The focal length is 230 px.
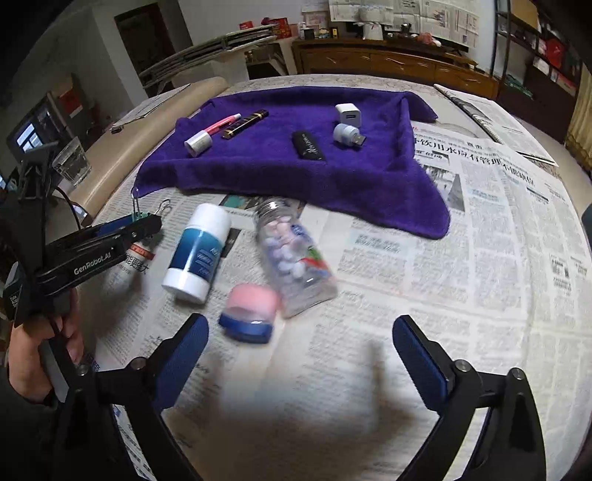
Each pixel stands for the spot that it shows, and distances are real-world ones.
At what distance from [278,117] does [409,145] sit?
0.208 m

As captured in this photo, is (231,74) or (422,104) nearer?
(422,104)

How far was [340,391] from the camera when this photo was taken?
4.70 inches

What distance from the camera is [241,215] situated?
0.205 metres

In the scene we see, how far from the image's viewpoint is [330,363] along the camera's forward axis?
130 millimetres

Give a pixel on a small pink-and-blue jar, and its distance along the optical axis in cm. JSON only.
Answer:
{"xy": [249, 314], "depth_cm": 13.6}

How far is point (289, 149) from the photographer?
0.245 m

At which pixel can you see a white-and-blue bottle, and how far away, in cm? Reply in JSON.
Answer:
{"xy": [197, 254], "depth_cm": 15.2}

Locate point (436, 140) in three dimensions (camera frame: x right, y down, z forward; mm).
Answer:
(179, -147, 234)

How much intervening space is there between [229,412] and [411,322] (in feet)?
0.413

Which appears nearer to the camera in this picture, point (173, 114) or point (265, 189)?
point (265, 189)

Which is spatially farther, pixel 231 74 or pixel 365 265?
pixel 231 74

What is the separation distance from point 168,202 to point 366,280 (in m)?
0.238

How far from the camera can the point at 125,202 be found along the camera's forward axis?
0.890 ft

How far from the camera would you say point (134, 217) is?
202 millimetres

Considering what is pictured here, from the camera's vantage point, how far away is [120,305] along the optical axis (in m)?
0.175

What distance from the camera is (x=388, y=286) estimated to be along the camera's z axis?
0.493ft

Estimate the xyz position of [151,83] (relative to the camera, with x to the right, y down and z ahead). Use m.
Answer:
(-1.107, -1.257, 1.060)

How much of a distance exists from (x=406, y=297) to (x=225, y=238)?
143mm
